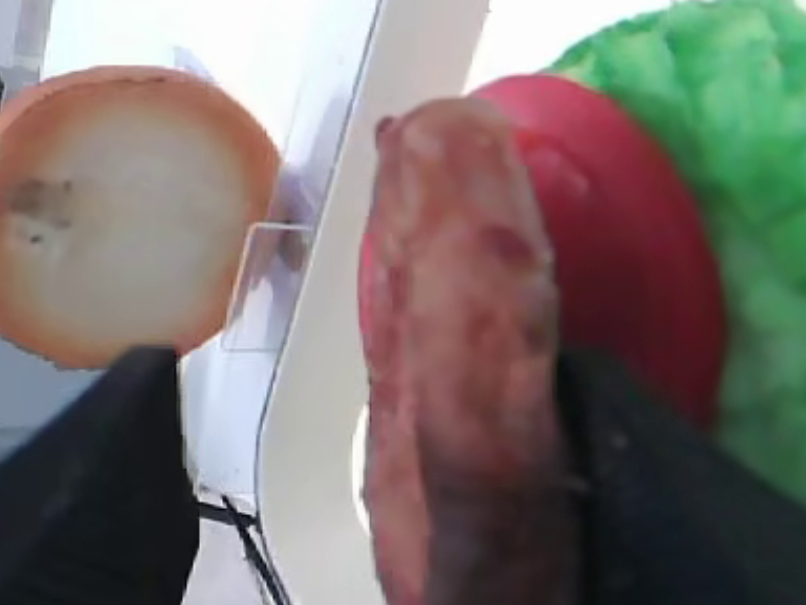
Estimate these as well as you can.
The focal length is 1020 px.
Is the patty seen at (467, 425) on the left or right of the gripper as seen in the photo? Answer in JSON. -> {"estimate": "right"}
